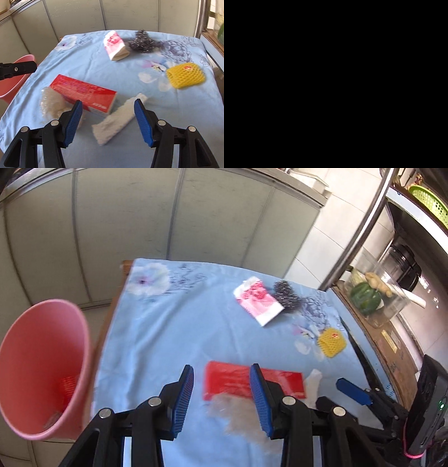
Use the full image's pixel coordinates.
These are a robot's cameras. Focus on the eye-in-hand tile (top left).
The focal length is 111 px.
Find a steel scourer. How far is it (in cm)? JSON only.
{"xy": [142, 43], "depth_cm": 25.0}
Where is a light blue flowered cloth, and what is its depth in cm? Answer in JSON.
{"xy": [90, 71], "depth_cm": 25.3}
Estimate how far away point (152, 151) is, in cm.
11.6
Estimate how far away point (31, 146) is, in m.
0.050
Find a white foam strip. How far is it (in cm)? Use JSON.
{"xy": [118, 119], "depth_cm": 15.0}
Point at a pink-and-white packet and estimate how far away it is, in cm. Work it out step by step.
Pixel: (115, 46)
Edge pixels: (107, 53), (123, 40)
Apparent size = sqrt((123 - 107)^2 + (53 - 40)^2) = 21 px
Real size ≈ 5.2 cm
Distance = focal length * real size / apparent size = 111 * 5.2 / 21 = 27.5 cm
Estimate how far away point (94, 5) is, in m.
0.625
